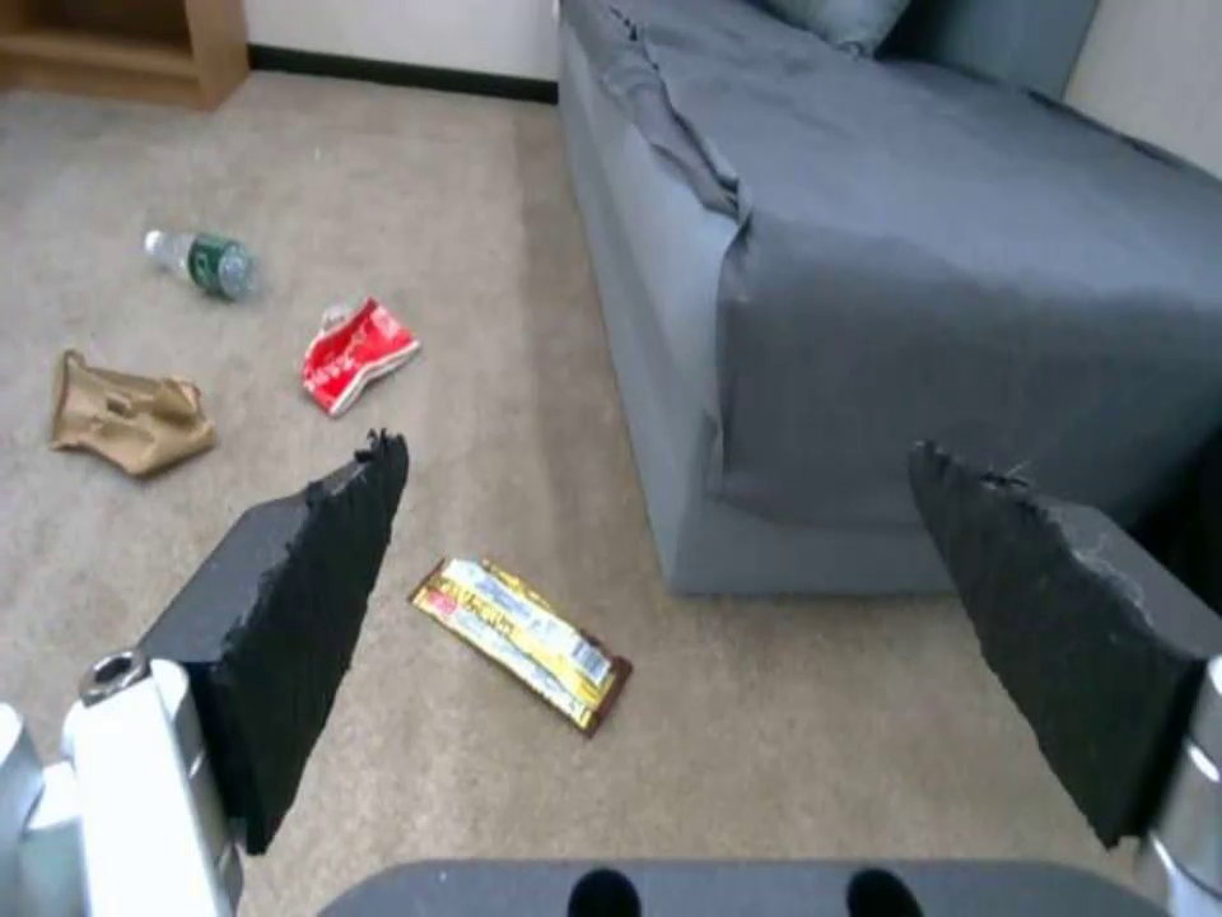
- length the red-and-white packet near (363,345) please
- 147 mm
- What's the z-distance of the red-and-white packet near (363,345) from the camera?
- 817 mm
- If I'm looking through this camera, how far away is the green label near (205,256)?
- 858 mm
